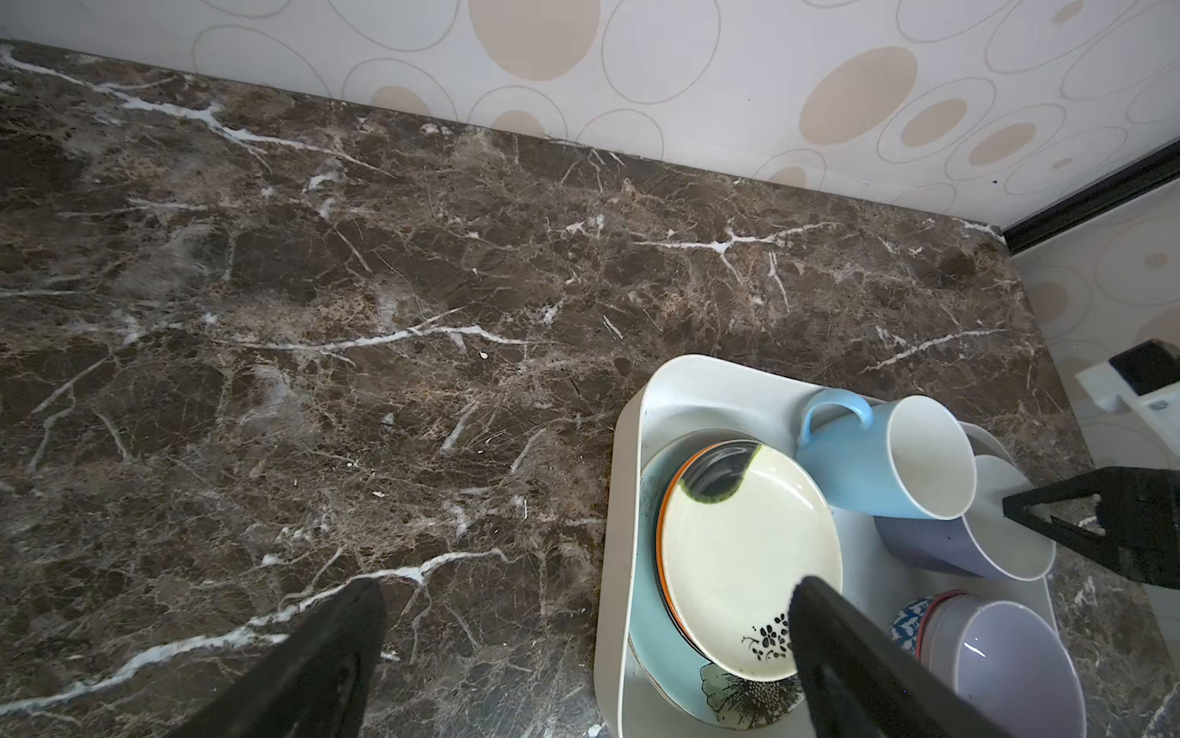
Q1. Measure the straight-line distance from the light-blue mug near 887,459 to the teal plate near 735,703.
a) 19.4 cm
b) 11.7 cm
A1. a) 19.4 cm

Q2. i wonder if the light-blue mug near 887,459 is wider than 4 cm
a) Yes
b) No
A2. a) Yes

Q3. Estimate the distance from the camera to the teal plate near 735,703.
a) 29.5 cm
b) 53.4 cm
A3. a) 29.5 cm

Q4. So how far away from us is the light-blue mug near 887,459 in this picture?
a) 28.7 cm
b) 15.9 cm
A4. a) 28.7 cm

